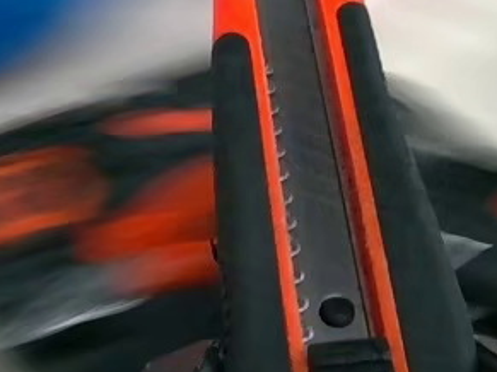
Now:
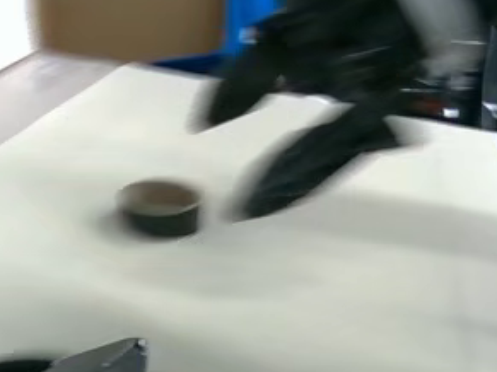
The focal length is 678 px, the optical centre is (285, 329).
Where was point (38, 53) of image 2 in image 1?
out of view
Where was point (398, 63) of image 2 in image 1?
out of view
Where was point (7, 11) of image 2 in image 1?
out of view
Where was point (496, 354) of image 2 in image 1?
out of view
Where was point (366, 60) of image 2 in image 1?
out of view
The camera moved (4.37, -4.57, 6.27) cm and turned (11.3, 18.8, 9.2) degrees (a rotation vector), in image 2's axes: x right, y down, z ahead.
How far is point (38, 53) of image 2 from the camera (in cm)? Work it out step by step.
Match in image 1: out of view, so can't triangulate
Depth ≈ 69.2 cm
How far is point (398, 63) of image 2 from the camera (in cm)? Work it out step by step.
Match in image 1: out of view, so can't triangulate
Depth ≈ 26.9 cm
